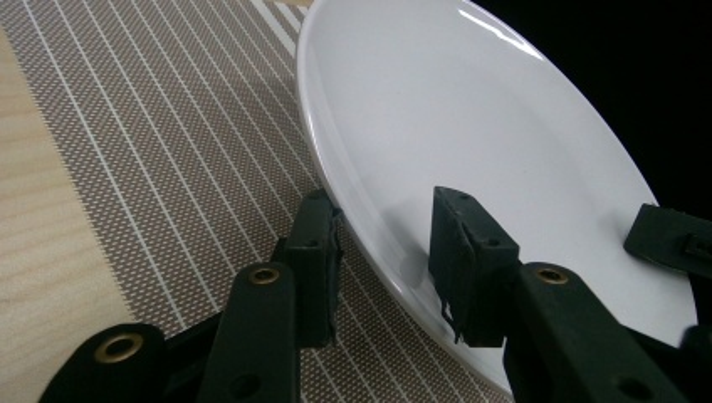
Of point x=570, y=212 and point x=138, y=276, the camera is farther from point x=570, y=212.
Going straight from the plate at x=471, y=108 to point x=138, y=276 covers 16.3 cm.
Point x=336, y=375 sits 14.6 cm from the camera.
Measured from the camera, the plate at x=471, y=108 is 18.1 cm away.
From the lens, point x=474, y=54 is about 19.8 cm away.
